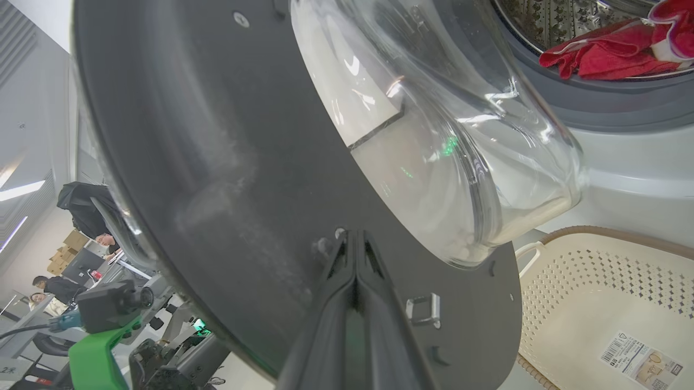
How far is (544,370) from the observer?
42.0cm

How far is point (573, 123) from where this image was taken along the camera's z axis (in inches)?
12.23

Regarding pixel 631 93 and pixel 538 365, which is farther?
pixel 538 365

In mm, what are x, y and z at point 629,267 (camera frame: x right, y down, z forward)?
(400, 103, 349)

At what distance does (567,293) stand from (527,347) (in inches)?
4.60

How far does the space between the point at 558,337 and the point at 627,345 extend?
0.308 ft

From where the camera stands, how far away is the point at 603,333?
40.3 cm

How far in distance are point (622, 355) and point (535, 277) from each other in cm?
15.8

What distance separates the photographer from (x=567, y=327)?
17.43 inches

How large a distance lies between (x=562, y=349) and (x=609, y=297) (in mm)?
114

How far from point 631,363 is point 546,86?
42.2 centimetres

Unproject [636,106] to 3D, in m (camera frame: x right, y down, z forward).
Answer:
(0.330, -0.099, 0.278)

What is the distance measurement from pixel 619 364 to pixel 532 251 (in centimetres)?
19.9

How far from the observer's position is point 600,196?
12.92 inches

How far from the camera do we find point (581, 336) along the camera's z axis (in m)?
0.421

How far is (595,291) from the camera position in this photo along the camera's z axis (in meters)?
0.421

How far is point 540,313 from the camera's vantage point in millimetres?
449

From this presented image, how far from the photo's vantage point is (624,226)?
1.054 ft

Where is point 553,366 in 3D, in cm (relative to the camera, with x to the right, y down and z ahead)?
(34.6, 28.5, 41.6)
